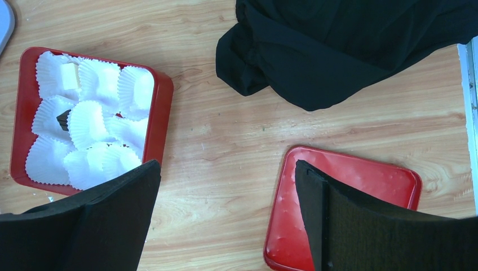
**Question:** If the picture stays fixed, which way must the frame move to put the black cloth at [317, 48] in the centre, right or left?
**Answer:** right

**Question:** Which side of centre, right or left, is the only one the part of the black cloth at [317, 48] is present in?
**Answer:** right

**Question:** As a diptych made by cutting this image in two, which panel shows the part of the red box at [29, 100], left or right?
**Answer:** left

